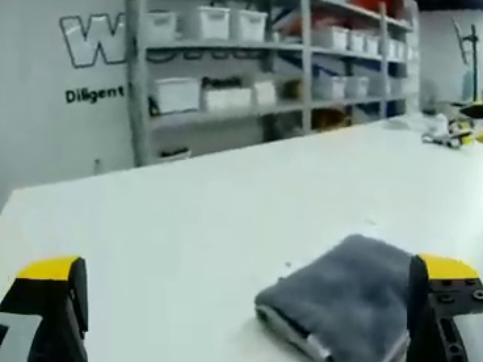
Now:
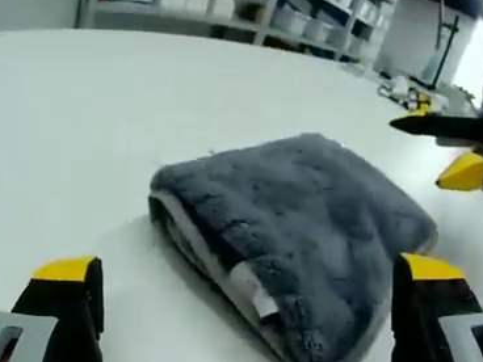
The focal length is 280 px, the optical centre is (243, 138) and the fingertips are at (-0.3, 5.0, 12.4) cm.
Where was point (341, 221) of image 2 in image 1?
[370, 296]
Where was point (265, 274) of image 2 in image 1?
[323, 337]
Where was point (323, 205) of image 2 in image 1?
[358, 289]
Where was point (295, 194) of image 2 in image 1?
[340, 289]
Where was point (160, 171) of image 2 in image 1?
[259, 293]
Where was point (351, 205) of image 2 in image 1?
[377, 285]
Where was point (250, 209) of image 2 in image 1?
[313, 305]
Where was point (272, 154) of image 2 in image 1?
[326, 264]
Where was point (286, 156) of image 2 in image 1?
[335, 265]
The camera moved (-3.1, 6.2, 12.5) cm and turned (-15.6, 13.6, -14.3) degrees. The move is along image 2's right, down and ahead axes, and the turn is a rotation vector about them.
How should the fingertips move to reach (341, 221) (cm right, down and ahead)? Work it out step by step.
In image 1: (370, 296)
Lens distortion: too large to triangulate
Depth ≈ 17.1 cm
Right of the camera ≈ 6.5 cm
Down from the camera ≈ 5.5 cm
Offset = (right, down, depth) - fingertips = (6.5, 5.5, 17.1) - (-0.3, 5.0, 12.4) = (6.8, 0.5, 4.7) cm
Between the fingers? no
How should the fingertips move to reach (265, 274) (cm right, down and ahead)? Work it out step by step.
In image 1: (323, 337)
Lens distortion: too large to triangulate
Depth ≈ 11.9 cm
Right of the camera ≈ 1.0 cm
Down from the camera ≈ 6.3 cm
Offset = (right, down, depth) - fingertips = (1.0, 6.3, 11.9) - (-0.3, 5.0, 12.4) = (1.3, 1.3, -0.5) cm
Between the fingers? maybe
